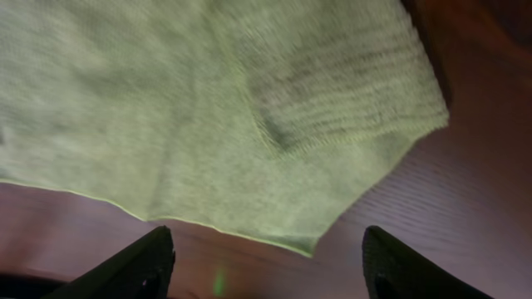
Figure out the distance from the fingertips to the cloth at (220, 115).
[A] 64 millimeters [B] 103 millimeters
=> [B]
